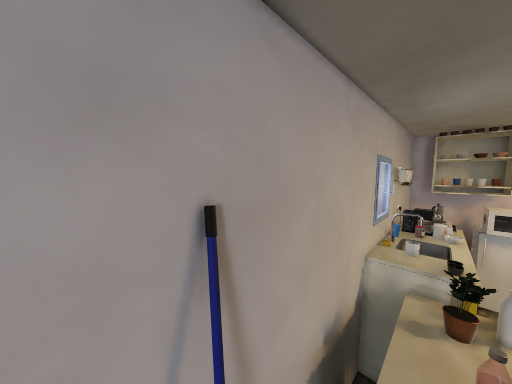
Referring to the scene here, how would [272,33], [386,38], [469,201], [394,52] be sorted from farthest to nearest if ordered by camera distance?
1. [469,201]
2. [394,52]
3. [386,38]
4. [272,33]

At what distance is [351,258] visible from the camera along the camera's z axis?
122.0 cm

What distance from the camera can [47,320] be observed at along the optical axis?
0.890ft

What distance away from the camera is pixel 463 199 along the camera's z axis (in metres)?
2.786

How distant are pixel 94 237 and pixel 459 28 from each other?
3.968 ft

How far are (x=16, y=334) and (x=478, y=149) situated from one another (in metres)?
4.210

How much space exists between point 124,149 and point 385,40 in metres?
0.937

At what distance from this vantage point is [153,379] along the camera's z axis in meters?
0.382

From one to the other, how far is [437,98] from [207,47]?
1693 millimetres

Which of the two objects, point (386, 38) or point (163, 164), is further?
point (386, 38)

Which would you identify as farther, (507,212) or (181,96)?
(507,212)

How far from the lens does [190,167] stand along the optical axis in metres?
0.409

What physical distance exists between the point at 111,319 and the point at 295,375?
2.699 feet

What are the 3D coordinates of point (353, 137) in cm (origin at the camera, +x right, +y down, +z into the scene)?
(55.6, -31.1, 110.5)

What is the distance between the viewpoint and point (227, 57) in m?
0.458

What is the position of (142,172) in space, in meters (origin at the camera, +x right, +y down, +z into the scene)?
(-0.202, -0.035, 0.345)

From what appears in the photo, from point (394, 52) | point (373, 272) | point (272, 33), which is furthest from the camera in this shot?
point (373, 272)

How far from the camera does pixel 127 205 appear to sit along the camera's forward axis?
1.088ft

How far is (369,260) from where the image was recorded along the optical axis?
140.5 cm

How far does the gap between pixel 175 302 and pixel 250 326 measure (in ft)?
0.940

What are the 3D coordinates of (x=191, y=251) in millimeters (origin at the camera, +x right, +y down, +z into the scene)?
(-141, 130, 423)

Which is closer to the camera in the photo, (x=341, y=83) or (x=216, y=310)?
(x=216, y=310)

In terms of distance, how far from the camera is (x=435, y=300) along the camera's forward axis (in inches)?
45.88
